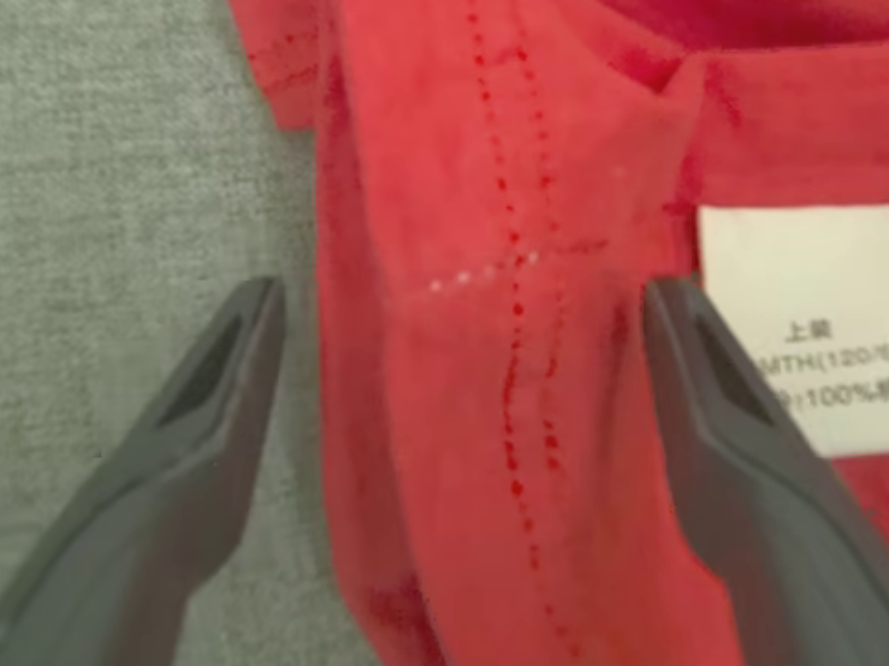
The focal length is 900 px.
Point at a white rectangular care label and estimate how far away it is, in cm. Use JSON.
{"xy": [803, 266], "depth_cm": 10.5}
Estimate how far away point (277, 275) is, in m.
0.11
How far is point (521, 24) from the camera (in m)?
0.09
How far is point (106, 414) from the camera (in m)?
0.10
